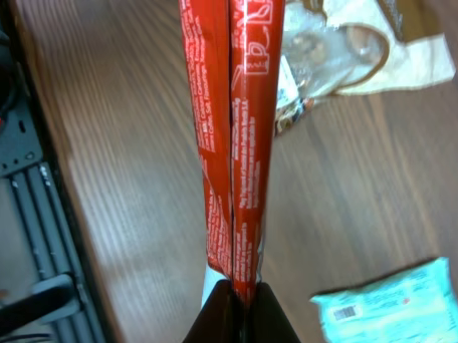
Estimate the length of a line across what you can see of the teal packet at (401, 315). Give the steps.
Actual size ≈ 12.7 cm
Opposite edges: (326, 338), (456, 299)
Apparent size = sqrt((456 - 326)^2 + (338 - 299)^2) = 136 px
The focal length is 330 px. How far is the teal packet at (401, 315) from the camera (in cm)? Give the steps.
Depth = focal length * actual size / apparent size = 330 * 12.7 / 136 = 30.8 cm
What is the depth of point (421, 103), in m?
0.331
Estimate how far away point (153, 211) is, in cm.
37.4
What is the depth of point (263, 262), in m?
0.351
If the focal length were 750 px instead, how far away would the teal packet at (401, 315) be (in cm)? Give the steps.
Depth = focal length * actual size / apparent size = 750 * 12.7 / 136 = 70.0 cm
